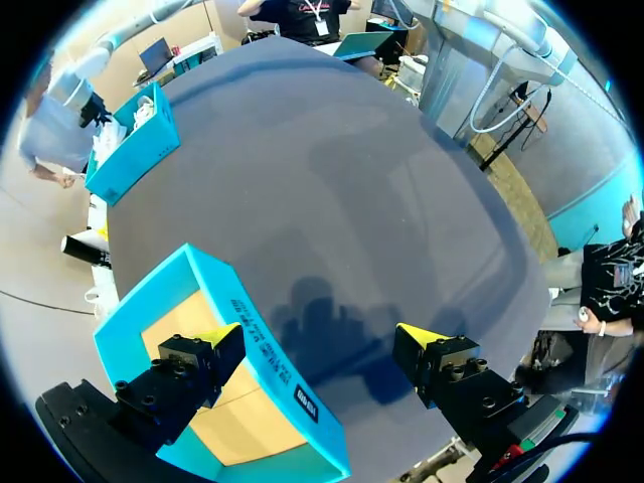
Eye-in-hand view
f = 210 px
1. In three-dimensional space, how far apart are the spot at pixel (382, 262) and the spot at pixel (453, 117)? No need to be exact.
79 centimeters.
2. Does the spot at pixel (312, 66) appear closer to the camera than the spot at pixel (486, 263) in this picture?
No.
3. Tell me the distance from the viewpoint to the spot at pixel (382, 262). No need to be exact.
37 centimeters.
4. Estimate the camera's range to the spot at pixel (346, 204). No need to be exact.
40 centimeters.
